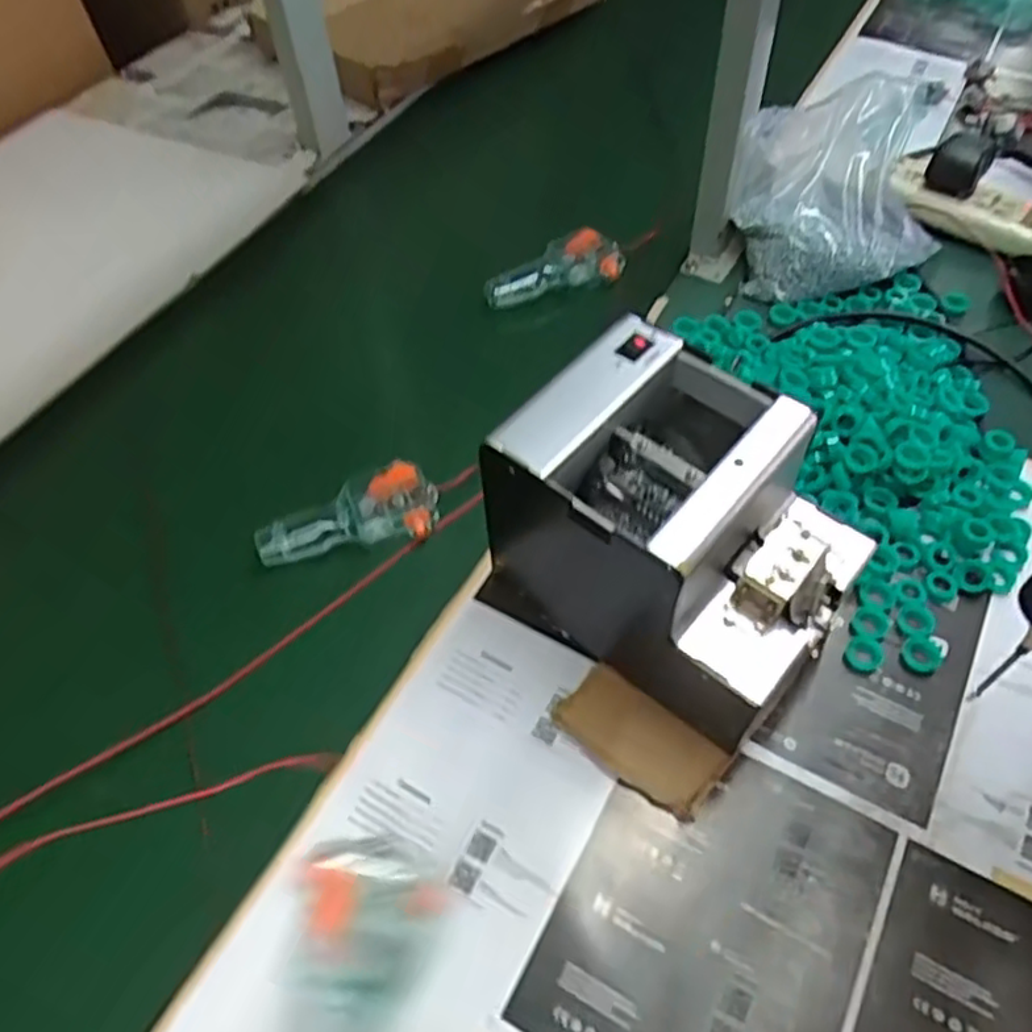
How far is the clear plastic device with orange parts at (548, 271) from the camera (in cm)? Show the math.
Opposite edges: (483, 291), (623, 253)
Physical size: about 12.6 cm
Apparent size = sqrt((623 - 483)^2 + (291 - 253)^2) = 145 px
Focal length: about 800 px
Distance = focal length * physical size / apparent size = 800 * 12.6 / 145 = 69.5 cm
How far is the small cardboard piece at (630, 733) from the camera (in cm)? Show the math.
Opposite edges: (566, 695), (707, 798)
Physical size: about 10.1 cm
Apparent size = sqrt((707 - 566)^2 + (798 - 695)^2) = 175 px
Distance = focal length * physical size / apparent size = 800 * 10.1 / 175 = 46.2 cm
